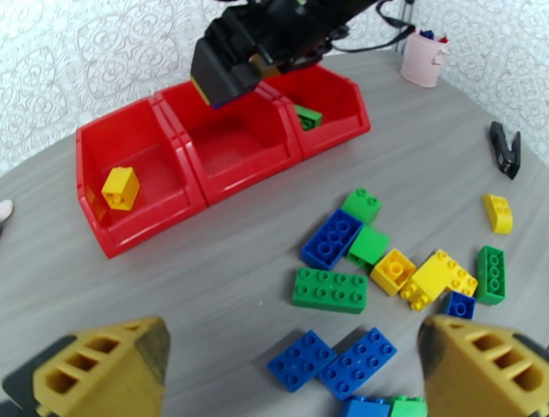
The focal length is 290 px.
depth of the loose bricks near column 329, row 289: 0.24 metres
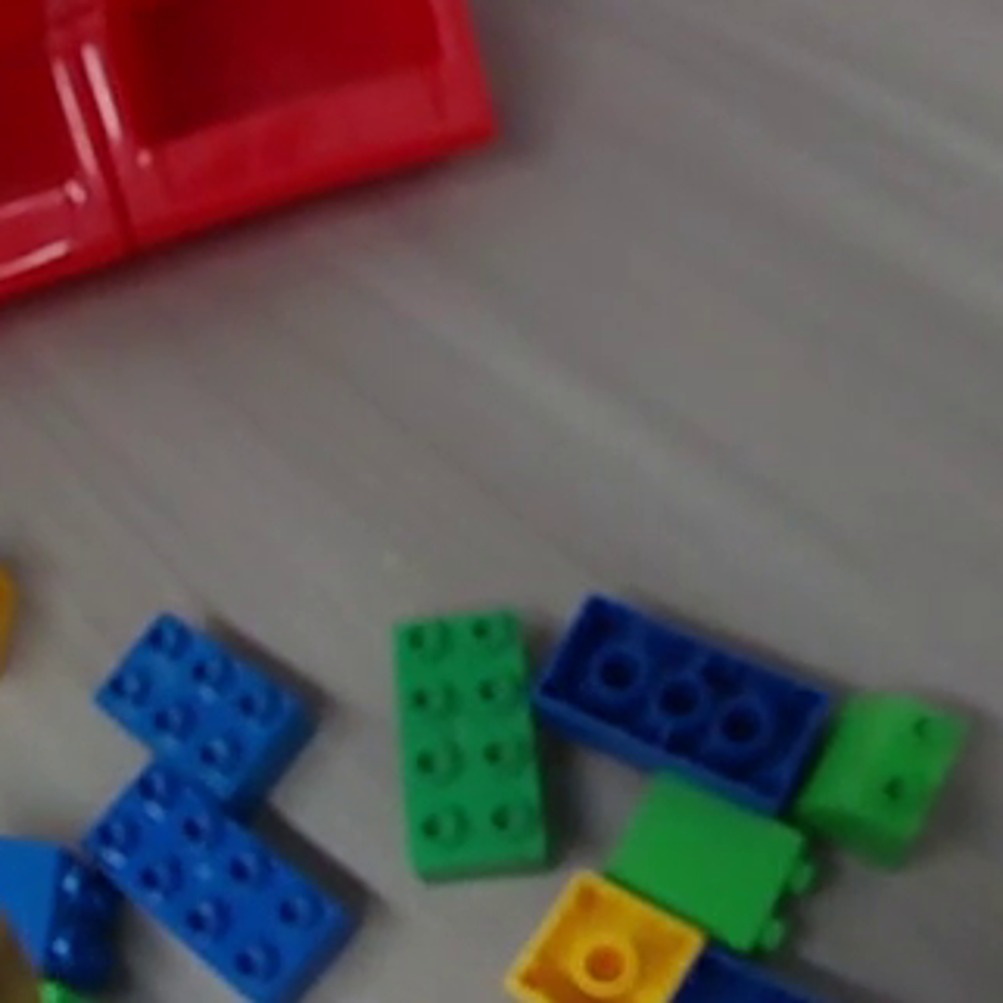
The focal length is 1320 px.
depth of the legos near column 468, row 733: 0.30 metres
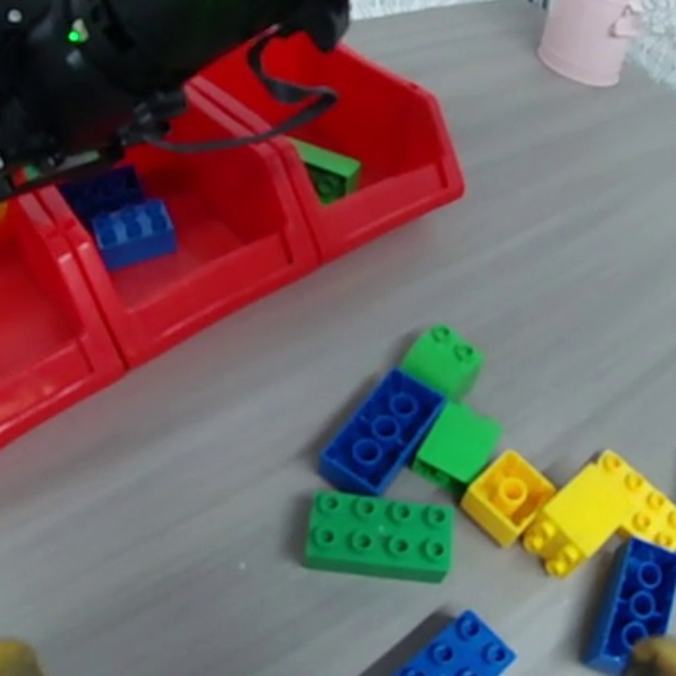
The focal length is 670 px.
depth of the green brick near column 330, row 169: 0.41 metres
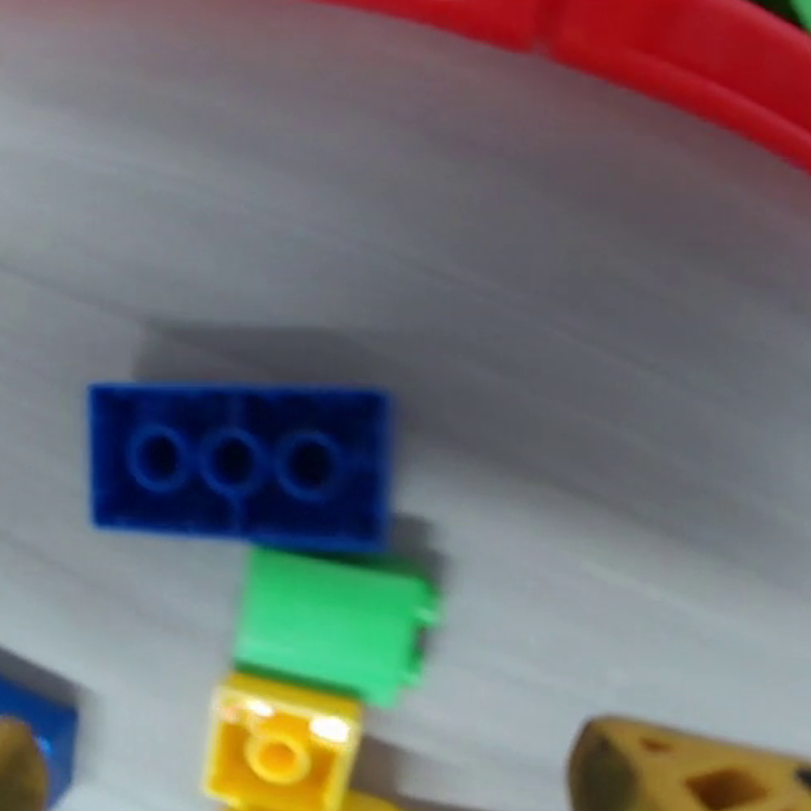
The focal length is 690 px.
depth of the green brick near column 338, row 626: 0.14 metres
